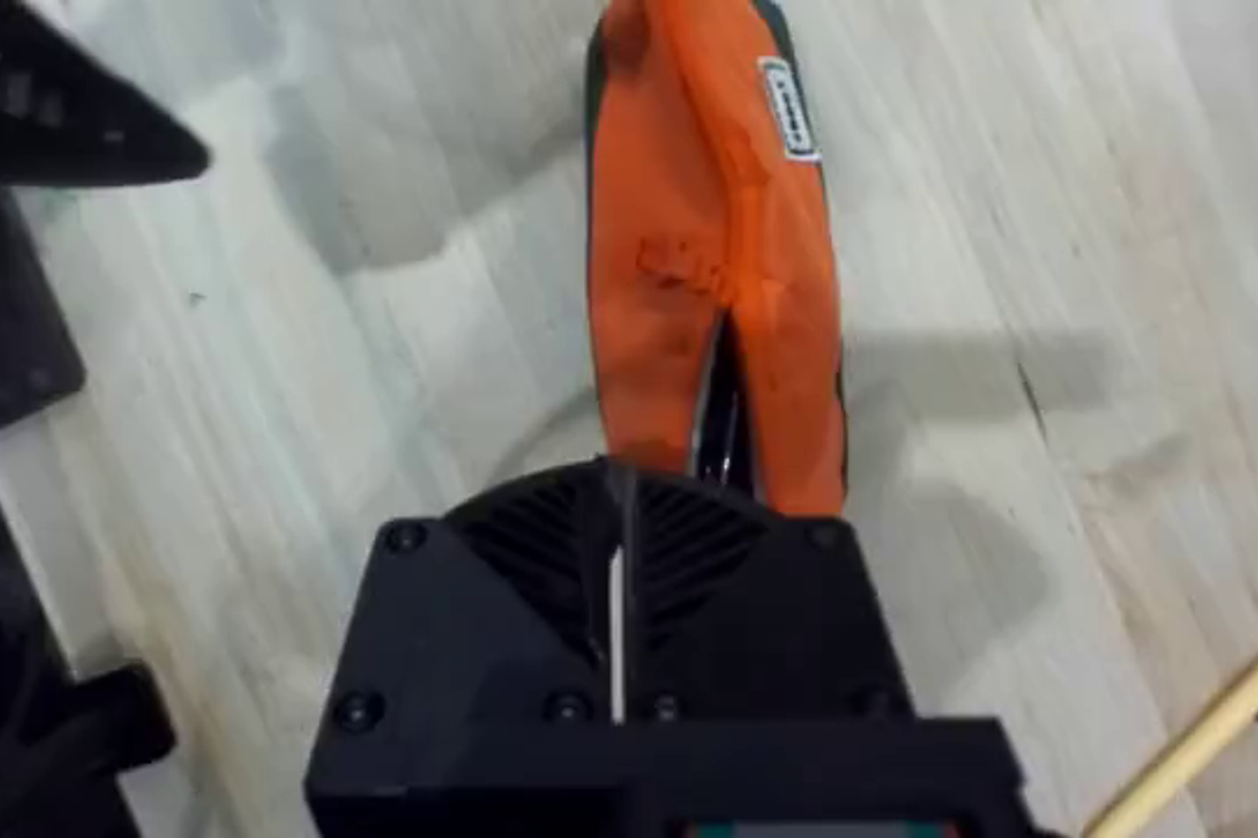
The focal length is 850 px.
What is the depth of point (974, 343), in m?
0.334
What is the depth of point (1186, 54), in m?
0.315
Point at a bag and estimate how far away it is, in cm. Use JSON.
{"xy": [704, 233], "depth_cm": 27.1}
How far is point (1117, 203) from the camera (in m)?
0.322
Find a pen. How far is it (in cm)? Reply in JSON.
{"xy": [1228, 727], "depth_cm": 32.1}
